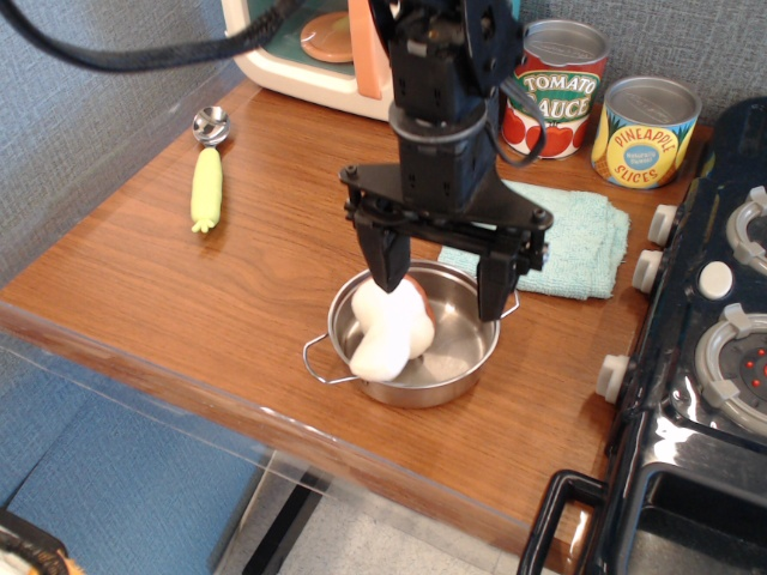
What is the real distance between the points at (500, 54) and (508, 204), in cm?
6.9
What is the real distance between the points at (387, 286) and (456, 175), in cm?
9.1
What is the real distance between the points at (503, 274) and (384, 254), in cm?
6.3
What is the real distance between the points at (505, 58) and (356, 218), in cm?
10.5
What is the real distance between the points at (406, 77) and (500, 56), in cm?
3.6
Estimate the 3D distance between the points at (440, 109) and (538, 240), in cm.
7.6
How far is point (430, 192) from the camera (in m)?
0.314
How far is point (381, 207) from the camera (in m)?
0.347
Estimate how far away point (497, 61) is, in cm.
27.4
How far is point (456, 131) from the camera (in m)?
0.284
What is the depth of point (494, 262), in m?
0.322
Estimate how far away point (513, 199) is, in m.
0.322
